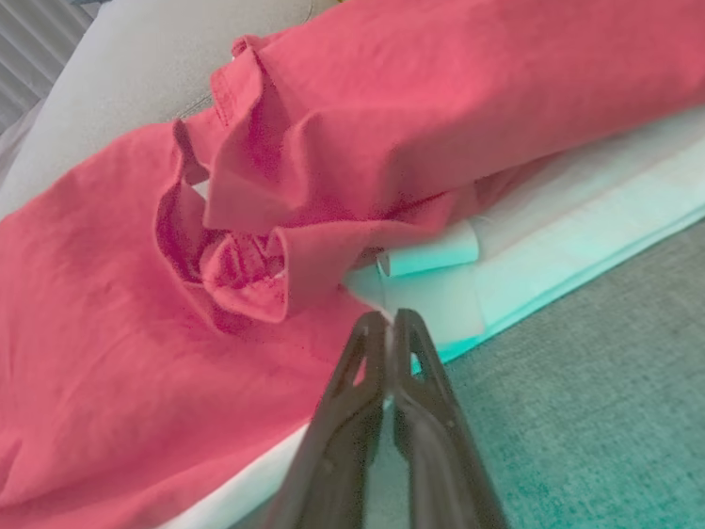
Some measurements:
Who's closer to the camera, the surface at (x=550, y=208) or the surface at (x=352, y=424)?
surface at (x=352, y=424)
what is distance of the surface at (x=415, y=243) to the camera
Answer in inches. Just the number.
4.8
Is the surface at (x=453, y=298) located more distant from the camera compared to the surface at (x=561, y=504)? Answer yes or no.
Yes.
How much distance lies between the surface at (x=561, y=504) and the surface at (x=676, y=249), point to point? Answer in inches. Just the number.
2.7
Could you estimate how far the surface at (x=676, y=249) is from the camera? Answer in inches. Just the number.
4.4
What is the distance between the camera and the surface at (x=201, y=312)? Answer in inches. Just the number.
5.1
